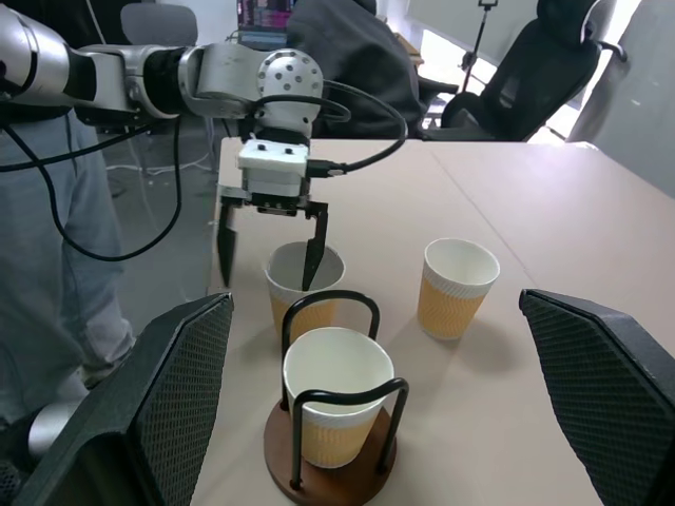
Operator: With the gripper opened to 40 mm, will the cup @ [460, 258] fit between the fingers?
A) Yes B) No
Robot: B
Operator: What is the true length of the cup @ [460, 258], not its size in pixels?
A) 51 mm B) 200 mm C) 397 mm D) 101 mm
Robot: D
